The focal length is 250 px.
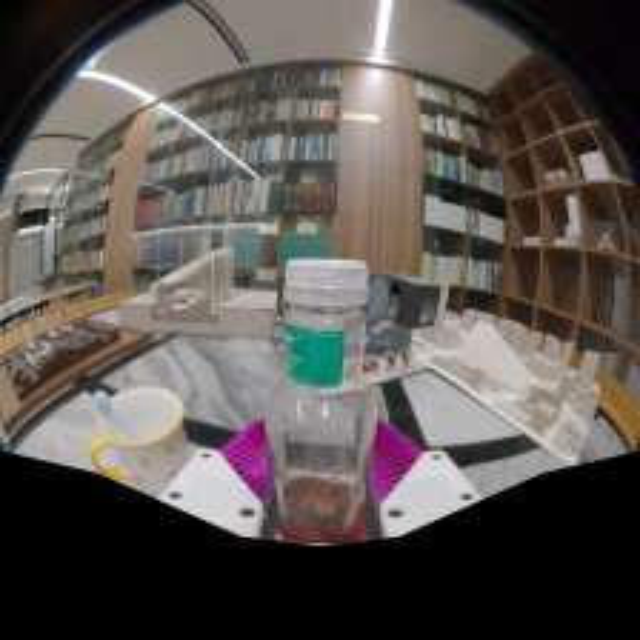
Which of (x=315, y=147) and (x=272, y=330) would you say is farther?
(x=315, y=147)

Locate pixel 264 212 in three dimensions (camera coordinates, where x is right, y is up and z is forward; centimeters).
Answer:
(-48.9, 92.6, 200.4)

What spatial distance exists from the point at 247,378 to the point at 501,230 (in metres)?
2.528

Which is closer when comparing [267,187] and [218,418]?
[218,418]

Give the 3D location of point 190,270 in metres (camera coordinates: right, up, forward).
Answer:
(-0.402, 0.152, 0.686)

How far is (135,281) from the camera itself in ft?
7.522

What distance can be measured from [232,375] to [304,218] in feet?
5.931

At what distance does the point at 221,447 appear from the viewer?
0.889 feet

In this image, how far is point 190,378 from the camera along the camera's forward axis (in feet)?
1.397

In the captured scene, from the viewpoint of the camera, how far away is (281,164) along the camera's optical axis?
189.3 cm

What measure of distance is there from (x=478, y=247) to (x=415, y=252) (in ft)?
2.931

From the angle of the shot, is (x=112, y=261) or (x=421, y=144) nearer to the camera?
(x=421, y=144)

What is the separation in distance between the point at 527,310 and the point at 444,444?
2396mm

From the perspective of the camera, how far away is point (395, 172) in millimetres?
1811

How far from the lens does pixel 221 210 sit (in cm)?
202.2

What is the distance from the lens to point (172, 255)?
2181 millimetres

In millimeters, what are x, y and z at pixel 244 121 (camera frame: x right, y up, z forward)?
(-747, 1938, 1768)

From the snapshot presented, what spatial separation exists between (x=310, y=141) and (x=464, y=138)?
152.6 cm

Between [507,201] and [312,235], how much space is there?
196.5cm

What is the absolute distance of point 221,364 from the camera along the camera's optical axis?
0.504 m

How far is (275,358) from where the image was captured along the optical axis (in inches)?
22.17

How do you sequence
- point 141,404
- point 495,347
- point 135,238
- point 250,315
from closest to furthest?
point 141,404 → point 495,347 → point 250,315 → point 135,238

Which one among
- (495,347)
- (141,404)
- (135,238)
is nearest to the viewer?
(141,404)
